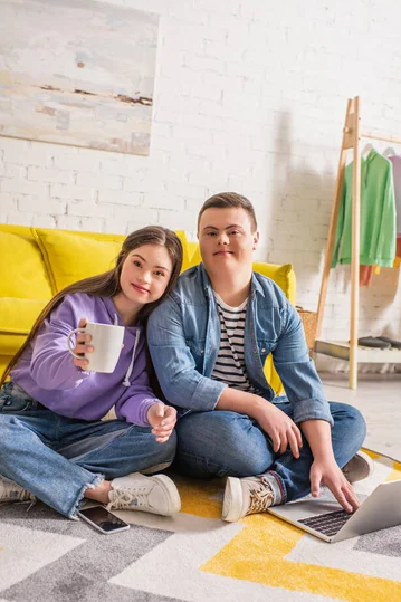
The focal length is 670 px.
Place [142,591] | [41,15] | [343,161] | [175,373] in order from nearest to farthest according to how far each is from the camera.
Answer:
[142,591], [175,373], [41,15], [343,161]

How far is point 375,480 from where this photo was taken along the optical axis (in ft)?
6.14

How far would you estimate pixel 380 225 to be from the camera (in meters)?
3.84

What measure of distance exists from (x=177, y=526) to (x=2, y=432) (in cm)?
42

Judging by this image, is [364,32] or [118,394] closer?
[118,394]

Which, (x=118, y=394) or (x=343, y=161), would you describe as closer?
(x=118, y=394)

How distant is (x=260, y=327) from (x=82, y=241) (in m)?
1.33

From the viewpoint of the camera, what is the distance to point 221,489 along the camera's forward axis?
1.69m

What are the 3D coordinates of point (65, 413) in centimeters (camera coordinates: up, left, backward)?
(-27, 32, -160)

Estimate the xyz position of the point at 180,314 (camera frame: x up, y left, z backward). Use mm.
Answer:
(-34, 50, -1678)

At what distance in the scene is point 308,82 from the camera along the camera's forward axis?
157 inches

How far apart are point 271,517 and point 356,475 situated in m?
0.37

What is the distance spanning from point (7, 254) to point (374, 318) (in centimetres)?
253

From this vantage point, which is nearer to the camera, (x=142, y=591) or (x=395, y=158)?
(x=142, y=591)

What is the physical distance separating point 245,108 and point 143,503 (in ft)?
9.39

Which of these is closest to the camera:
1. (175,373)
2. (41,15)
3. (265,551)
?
(265,551)

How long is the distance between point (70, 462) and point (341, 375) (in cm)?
284

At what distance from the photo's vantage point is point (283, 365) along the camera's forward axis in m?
1.76

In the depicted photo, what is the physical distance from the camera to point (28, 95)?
332cm

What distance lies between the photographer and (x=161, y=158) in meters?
3.66

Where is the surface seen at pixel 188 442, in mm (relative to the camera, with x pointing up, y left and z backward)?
(-343, 30, -1623)

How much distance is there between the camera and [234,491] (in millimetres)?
1453

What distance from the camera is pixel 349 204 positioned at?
12.7ft
